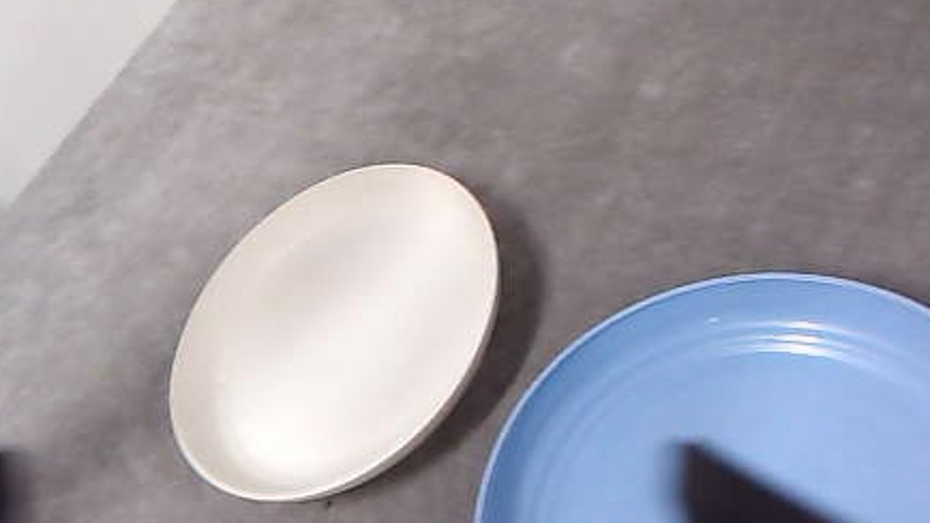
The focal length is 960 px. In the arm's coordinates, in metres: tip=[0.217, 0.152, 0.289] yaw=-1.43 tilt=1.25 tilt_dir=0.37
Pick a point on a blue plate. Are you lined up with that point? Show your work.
Blue plate: at (817, 427)
Where the gripper would land, going straight down: below the image
Gap right in the image ≈ 0.040 m
Gap up in the image ≈ 0.138 m
Image right, in the arm's axes = (cos(yaw), sin(yaw)) = (cos(-1.43), sin(-1.43)) = (0.140, -0.990)
Image up, in the arm's axes = (-sin(yaw), cos(yaw)) = (0.990, 0.140)
Move = gap right × image right + gap up × image up = 0.040 × (0.140, -0.990) + 0.138 × (0.990, 0.140) = (0.142, -0.020) m
Goal = tip + move = (0.217, 0.152) + (0.142, -0.020) = (0.359, 0.132) m
Length of the move = √(0.142² + (-0.020)²) = 0.143 m
Lined up (within 0.02 m)? 0.143 ≥ 0.02, so no
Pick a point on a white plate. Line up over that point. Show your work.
White plate: at (335, 329)
Where the gripper would land, going straight down: below the image
Gap right in the image ≈ -0.162 m
Gap up in the image ≈ 0.269 m
Image right, in the arm's axes = (cos(yaw), sin(yaw)) = (cos(-1.43), sin(-1.43)) = (0.140, -0.990)
Image up, in the arm's axes = (-sin(yaw), cos(yaw)) = (0.990, 0.140)
Move = gap right × image right + gap up × image up = -0.162 × (0.140, -0.990) + 0.269 × (0.990, 0.140) = (0.244, 0.198) m
Goal = tip + move = (0.217, 0.152) + (0.244, 0.198) = (0.461, 0.350) m
Length of the move = √(0.244² + 0.198²) = 0.314 m
Lined up to begin with (within 0.02 m)? 0.314 ≥ 0.02, so no
